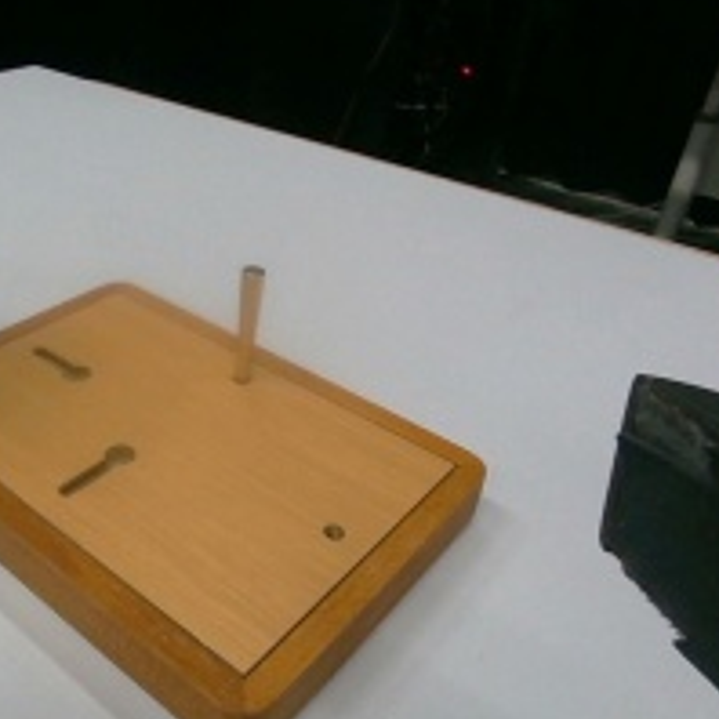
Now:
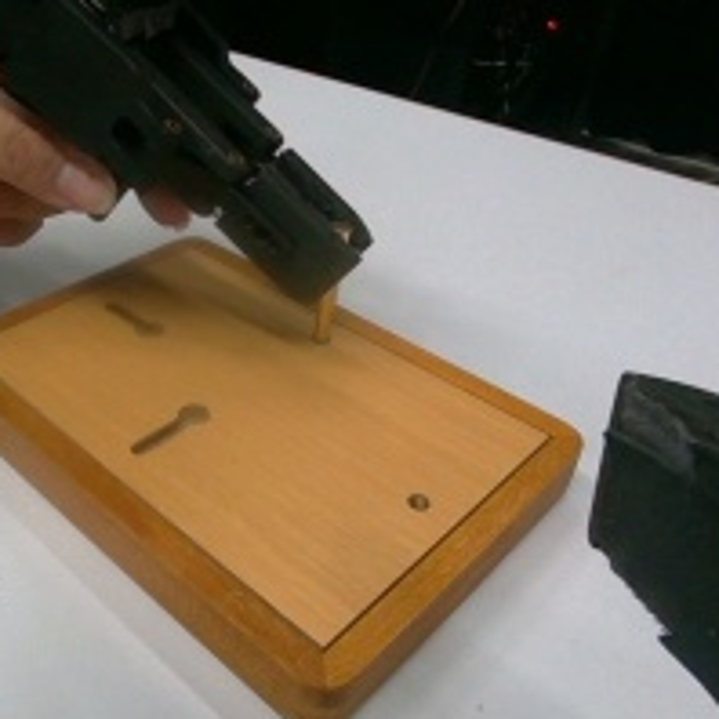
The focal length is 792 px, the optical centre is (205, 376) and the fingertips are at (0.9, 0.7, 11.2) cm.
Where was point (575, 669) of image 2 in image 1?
[483, 687]
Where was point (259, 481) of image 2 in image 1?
[183, 517]
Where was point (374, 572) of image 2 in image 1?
[292, 600]
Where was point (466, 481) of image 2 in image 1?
[378, 510]
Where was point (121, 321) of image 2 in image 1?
[49, 365]
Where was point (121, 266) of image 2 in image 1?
[50, 311]
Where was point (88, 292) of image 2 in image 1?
[17, 338]
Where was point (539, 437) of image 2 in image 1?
[445, 466]
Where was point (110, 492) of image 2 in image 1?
[38, 533]
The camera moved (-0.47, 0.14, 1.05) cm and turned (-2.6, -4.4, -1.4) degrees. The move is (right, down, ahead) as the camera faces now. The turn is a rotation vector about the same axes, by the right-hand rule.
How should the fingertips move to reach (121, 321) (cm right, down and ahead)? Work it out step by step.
In image 1: (49, 365)
Lens distortion: small
Corrected for the turn = (49, 365) rotated by (2.6, 4.4, 1.4) degrees = (112, 326)
Parallax in x = 112 - 121 = -9 px, too small to triangulate
Depth by eye ≈ 27.3 cm
Right of the camera = (x - centre x) · depth / focal length = (121 - 205) · 27.3 / 792 = -2.9 cm
Down from the camera = (y - centre y) · depth / focal length = (321 - 376) · 27.3 / 792 = -1.9 cm
From the fingertips = (right, down, depth) - fingertips = (-2.9, -1.9, 27.3) - (0.9, 0.7, 11.2) = (-3.8, -2.6, 16.1) cm
Is that point where the fingertips would close? no
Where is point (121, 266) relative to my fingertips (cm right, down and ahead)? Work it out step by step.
In image 1: (50, 311)
Lens distortion: small
Corrected for the turn = (50, 311) rotated by (2.6, 4.4, 1.4) degrees = (114, 273)
Parallax in x = 114 - 121 = -7 px, too small to triangulate
Depth by eye ≈ 30.4 cm
Right of the camera = (x - centre x) · depth / focal length = (121 - 205) · 30.4 / 792 = -3.2 cm
Down from the camera = (y - centre y) · depth / focal length = (266 - 376) · 30.4 / 792 = -4.2 cm
From the fingertips = (right, down, depth) - fingertips = (-3.2, -4.2, 30.4) - (0.9, 0.7, 11.2) = (-4.1, -4.9, 19.2) cm
Is that point where the fingertips would close? no
